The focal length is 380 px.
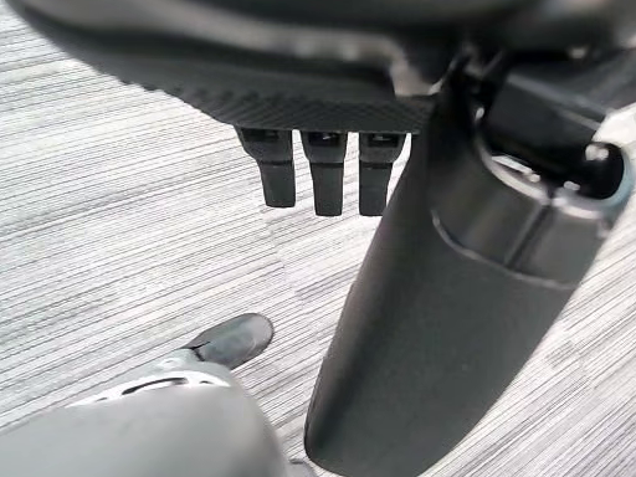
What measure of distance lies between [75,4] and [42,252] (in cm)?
61.0

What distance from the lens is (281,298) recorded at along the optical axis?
1.968 ft

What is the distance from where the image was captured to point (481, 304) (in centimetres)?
5.5

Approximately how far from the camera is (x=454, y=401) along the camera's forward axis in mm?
65

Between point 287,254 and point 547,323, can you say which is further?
point 287,254

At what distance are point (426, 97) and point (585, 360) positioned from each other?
0.880 m

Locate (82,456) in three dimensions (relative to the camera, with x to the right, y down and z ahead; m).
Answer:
(-0.084, 0.079, 0.143)

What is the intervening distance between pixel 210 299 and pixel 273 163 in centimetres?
47.1

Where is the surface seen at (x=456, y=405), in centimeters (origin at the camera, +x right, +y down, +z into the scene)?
(2.5, 3.0, 6.5)

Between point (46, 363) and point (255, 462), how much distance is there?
1.648 feet

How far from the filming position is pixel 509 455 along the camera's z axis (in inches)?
25.03

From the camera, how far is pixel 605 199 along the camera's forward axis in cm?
5.4

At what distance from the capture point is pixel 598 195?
5.3 cm

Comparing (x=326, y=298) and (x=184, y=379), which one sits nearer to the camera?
(x=184, y=379)

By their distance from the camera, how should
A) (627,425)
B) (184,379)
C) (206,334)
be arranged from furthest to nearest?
(627,425), (206,334), (184,379)

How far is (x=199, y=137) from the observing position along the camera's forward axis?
0.619 meters

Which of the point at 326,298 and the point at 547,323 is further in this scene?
the point at 326,298

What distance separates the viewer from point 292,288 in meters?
0.606

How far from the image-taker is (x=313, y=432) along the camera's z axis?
8.0 cm

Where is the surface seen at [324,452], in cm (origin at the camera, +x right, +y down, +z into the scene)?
(0.1, 4.5, 7.8)

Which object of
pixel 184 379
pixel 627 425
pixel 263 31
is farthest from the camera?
pixel 627 425

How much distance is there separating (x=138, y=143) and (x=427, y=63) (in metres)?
0.623

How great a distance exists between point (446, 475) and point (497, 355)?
697mm
